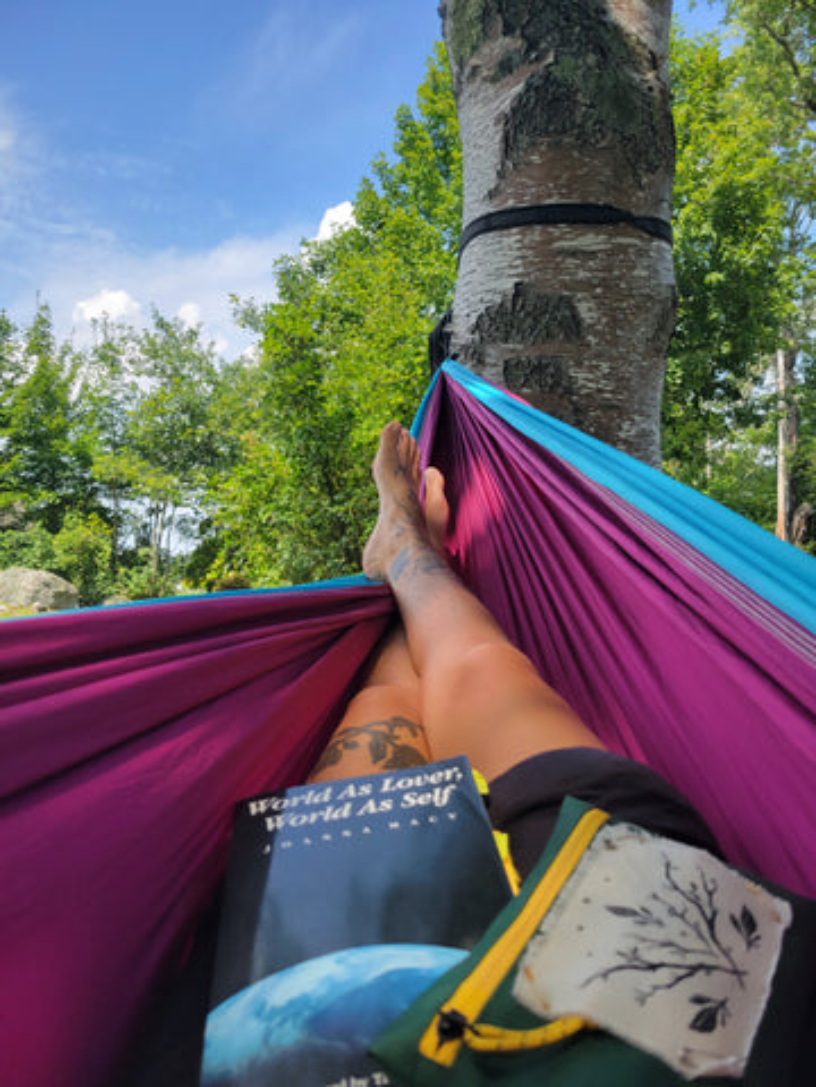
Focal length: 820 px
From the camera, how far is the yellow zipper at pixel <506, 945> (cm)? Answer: About 54.2 centimeters
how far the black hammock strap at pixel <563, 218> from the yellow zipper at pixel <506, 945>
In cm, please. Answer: About 102.3 centimeters
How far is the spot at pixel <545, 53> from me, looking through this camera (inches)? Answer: About 48.6 inches
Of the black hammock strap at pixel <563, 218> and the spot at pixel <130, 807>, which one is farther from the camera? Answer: The black hammock strap at pixel <563, 218>
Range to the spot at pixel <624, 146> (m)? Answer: About 1.218 meters
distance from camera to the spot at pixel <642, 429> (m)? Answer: About 1.286 meters
